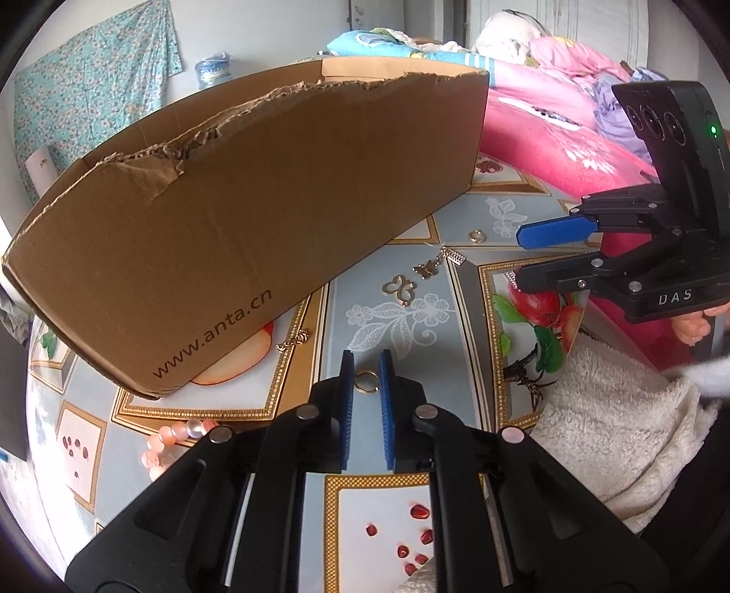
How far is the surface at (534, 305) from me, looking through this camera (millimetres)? 147 mm
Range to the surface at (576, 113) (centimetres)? 42.6 cm
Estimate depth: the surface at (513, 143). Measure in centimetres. 29.9 cm
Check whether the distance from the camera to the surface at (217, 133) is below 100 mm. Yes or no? yes
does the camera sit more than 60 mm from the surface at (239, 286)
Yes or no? yes
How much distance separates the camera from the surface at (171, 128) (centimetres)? 19.0 cm
